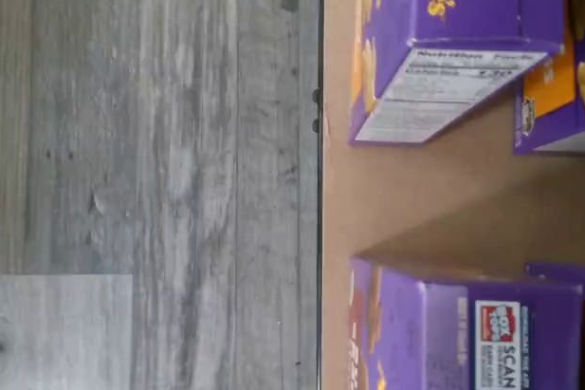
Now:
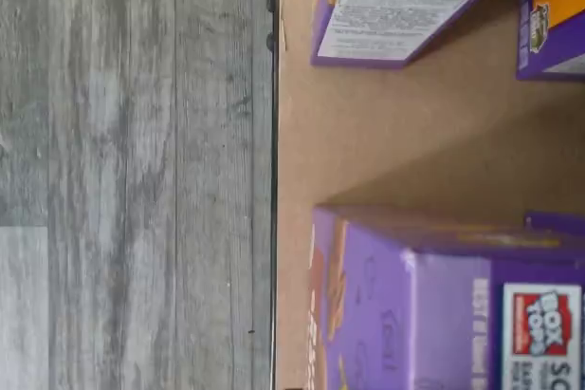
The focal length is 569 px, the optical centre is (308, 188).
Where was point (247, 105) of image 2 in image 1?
[295, 173]
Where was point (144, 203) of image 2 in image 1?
[210, 254]
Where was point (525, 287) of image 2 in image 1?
[487, 302]
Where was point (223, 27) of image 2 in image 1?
[275, 112]
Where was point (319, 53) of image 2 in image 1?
[357, 138]
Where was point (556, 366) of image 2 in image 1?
[506, 348]
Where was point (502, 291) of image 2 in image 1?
[474, 305]
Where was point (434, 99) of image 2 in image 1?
[447, 170]
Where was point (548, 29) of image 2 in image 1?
[534, 119]
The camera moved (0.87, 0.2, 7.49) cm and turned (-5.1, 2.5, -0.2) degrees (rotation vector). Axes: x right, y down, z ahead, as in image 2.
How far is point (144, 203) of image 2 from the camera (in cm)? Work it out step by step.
In image 1: (210, 254)
Lens distortion: small
Without the rotation = (210, 254) rotated by (5.1, -2.5, 0.2) degrees = (185, 203)
Disparity in x = 185 - 144 = 41 px
Pixels from centre = 185 - 308 = -123 px
Depth = (focal length · move right - pixels from centre · move ahead) / disparity = (569 · 0.87 - (-123) · 7.49) / 41 = (495.03 - (-921.27)) / 41 = 1416.3 / 41 = 34.5 cm
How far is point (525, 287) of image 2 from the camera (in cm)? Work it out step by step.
In image 1: (487, 302)
Lens distortion: small
Without the rotation = (487, 302) rotated by (5.1, -2.5, 0.2) degrees = (458, 250)
Disparity in x = 458 - 525 = -67 px
Pixels from centre = 458 - 308 = 150 px
Depth = (focal length · move right - pixels from centre · move ahead) / disparity = (569 · 0.87 - 150 · 7.49) / (-67) = (495.03 - 1123.5) / (-67) = -628.47 / (-67) = 9.4 cm
